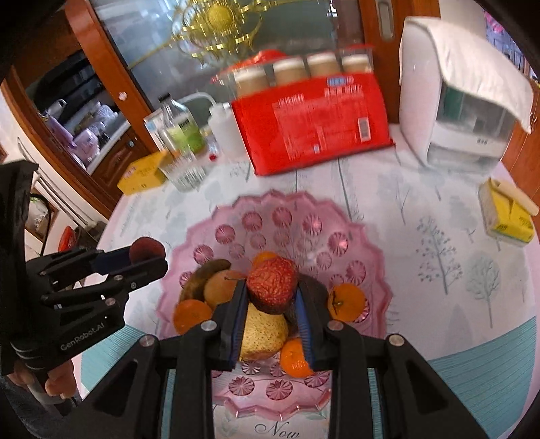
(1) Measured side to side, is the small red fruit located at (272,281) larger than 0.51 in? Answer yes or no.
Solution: yes
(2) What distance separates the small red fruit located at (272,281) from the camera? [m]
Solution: roughly 0.108 m
